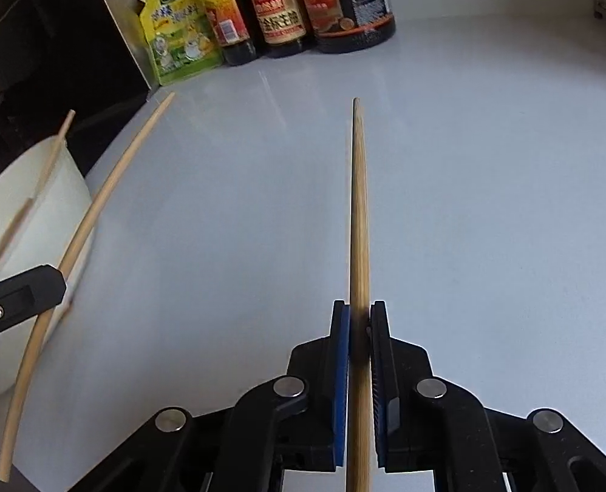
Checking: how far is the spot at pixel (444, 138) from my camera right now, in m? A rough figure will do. 0.24
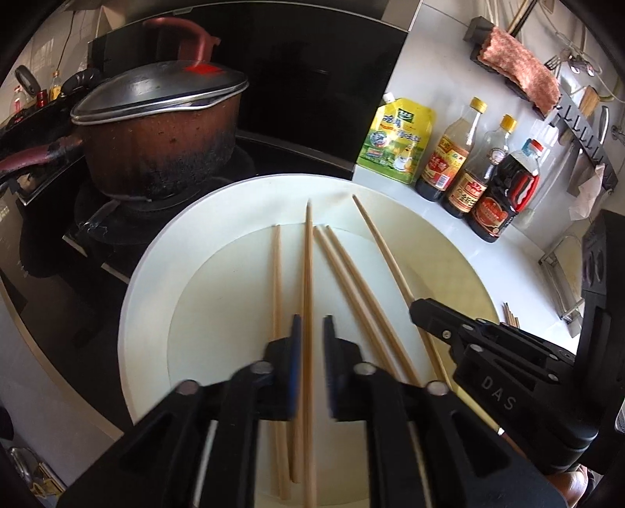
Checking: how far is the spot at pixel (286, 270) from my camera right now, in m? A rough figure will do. 0.21
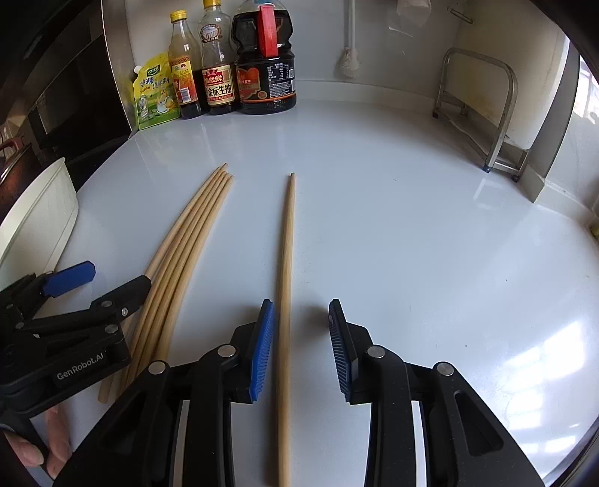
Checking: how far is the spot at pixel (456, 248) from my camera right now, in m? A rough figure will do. 0.15
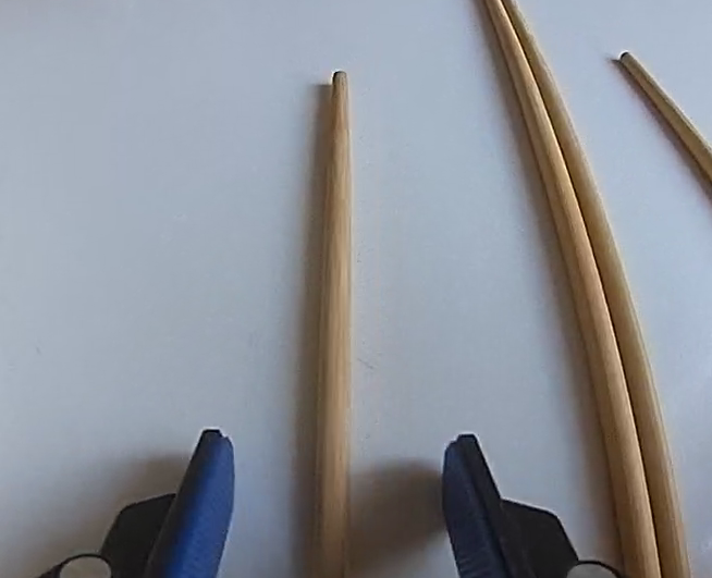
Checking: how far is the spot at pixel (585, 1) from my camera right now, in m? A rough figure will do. 0.23
